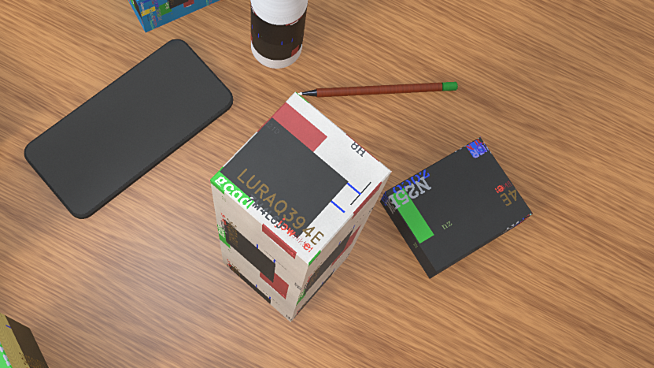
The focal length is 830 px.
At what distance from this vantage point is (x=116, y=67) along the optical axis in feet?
2.200

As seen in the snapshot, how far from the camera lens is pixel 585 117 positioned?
0.693 meters

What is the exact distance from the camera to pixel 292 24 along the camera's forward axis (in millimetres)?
617

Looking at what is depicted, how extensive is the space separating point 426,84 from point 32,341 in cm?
36.2

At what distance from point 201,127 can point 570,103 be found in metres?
0.308

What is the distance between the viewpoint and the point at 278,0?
0.588 m

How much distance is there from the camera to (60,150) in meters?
0.637

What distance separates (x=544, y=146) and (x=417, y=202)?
131mm

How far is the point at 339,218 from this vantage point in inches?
17.00

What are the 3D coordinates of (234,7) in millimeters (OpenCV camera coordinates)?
(-78, -148, 696)

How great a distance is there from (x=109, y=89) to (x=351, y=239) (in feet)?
0.803

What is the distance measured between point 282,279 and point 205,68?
0.760 feet

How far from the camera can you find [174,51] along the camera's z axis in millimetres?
670

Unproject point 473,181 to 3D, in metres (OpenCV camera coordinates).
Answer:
(0.113, -0.002, 0.638)

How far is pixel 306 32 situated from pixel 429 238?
20.6cm

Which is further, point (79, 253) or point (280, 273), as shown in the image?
point (79, 253)

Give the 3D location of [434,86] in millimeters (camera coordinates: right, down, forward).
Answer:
(88, -80, 682)

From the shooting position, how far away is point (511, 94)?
2.276 ft

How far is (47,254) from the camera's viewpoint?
2.035 feet

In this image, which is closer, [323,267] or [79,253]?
[323,267]
